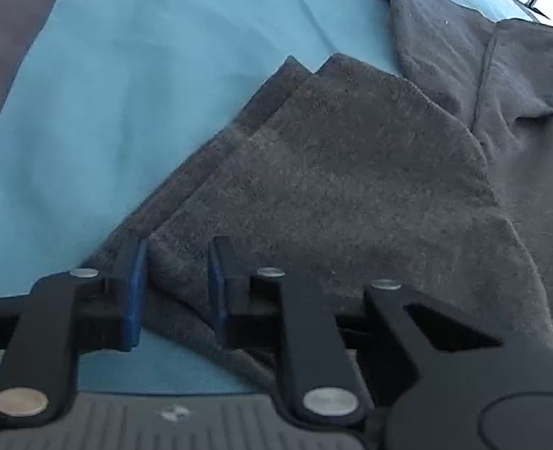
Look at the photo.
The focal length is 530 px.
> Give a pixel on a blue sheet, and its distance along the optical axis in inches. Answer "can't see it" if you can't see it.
(165, 7), 10.1 inches
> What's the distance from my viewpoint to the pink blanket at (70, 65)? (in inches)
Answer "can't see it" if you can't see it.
can't see it
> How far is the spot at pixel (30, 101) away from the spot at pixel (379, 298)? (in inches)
Roughly 6.0 inches.
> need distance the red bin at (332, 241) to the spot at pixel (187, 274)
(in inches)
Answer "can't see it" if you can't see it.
can't see it
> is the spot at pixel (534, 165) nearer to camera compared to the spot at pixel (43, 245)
no
